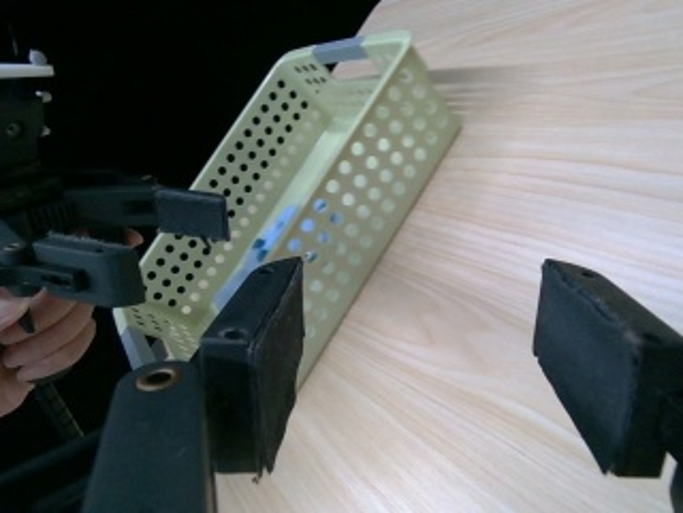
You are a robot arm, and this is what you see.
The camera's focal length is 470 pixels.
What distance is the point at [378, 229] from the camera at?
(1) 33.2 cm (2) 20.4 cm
(1) 33.2 cm

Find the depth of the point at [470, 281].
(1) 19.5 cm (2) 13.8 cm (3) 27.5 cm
(3) 27.5 cm

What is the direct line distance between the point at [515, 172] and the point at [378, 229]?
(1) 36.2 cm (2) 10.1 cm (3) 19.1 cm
(2) 10.1 cm

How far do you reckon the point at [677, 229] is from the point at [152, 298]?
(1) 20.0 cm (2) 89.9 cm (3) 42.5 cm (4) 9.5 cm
(3) 42.5 cm

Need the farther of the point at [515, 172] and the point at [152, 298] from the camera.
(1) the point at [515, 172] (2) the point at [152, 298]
(2) the point at [152, 298]

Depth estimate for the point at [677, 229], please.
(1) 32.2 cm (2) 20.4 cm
(2) 20.4 cm

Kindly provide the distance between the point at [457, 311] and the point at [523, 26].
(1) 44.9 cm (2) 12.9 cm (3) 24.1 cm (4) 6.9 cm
(3) 24.1 cm

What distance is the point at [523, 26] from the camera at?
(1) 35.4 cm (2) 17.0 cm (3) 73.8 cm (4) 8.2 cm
(1) 35.4 cm

